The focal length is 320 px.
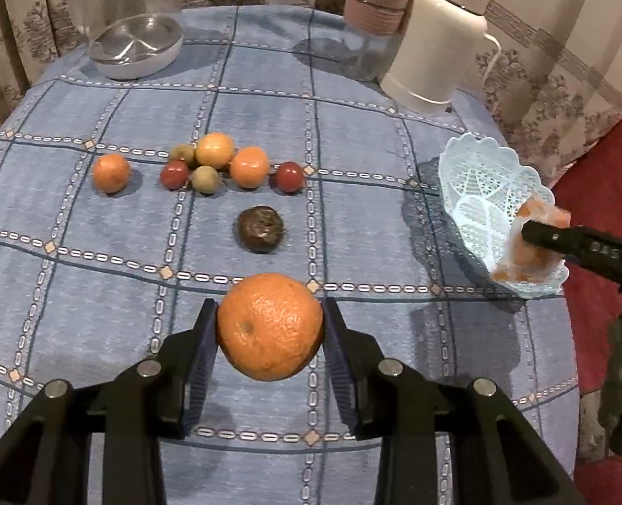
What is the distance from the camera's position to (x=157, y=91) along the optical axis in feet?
1.134

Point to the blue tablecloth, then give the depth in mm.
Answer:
[63, 276], 225 mm

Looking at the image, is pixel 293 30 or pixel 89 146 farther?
pixel 293 30

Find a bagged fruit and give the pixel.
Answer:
(534, 214)

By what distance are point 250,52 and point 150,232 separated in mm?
332

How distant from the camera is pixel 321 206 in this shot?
0.319 metres

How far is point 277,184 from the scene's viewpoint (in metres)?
0.311

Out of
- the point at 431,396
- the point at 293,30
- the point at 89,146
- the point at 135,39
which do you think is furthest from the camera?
the point at 293,30

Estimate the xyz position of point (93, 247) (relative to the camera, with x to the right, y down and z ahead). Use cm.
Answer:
(-19.6, -0.1, 24.4)

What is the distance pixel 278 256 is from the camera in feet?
0.937

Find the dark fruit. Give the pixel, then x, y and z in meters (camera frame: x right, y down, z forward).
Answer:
[261, 228], at (-0.042, -0.020, 0.271)

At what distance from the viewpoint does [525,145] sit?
722mm

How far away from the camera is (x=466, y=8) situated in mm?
287

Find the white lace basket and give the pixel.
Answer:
(476, 178)

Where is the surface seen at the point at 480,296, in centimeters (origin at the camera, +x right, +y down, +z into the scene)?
(18.5, 5.0, 31.3)

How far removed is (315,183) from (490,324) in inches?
9.58

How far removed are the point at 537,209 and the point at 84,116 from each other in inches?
19.40

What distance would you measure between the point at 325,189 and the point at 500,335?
0.250 metres

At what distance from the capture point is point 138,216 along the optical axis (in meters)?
0.269

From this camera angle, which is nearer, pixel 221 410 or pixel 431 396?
pixel 431 396

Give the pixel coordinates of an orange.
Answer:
[269, 324]

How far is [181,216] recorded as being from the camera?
0.920ft
